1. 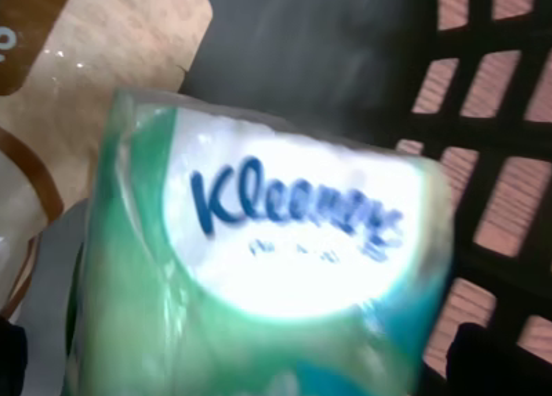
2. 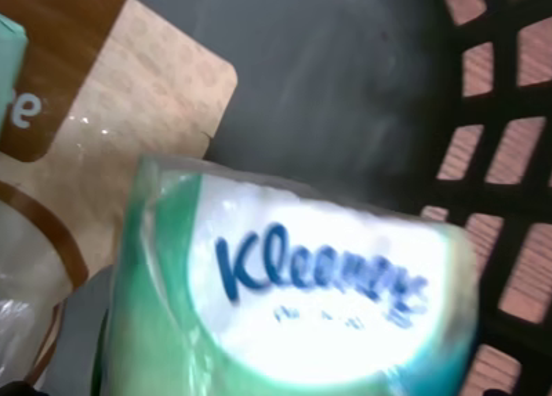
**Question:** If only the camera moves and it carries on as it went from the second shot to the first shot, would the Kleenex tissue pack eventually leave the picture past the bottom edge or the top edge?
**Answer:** the top edge

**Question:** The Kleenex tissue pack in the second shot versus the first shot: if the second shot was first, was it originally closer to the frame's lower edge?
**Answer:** yes

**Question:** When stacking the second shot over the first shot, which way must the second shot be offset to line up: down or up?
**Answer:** up

